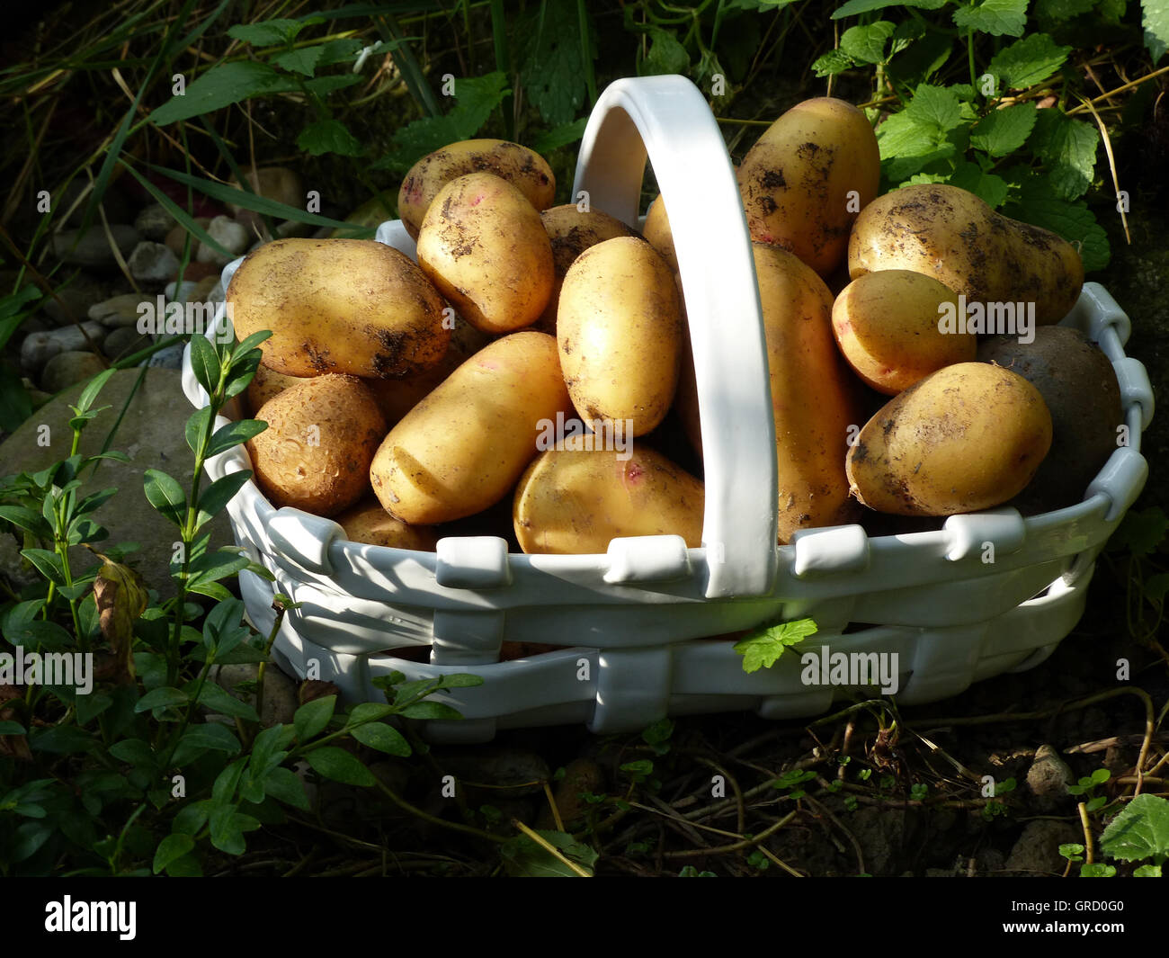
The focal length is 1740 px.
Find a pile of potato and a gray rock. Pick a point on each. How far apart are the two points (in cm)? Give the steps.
Pile of potato: pixel (620, 358), depth: about 59.8 cm
Gray rock: pixel (58, 343), depth: about 85.1 cm
Difference across the image: about 27.1 cm
Depth difference = 85.1 - 59.8 = 25.3 cm
Total distance = sqrt(difference across the image^2 + depth difference^2) = sqrt(27.1^2 + 25.3^2) = 37.1 cm
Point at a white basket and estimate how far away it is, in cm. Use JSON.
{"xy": [736, 553], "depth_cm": 55.8}
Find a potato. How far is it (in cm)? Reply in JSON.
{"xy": [806, 392], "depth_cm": 62.0}
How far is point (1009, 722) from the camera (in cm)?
65.3
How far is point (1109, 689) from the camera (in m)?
0.66
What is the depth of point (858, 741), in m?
0.63
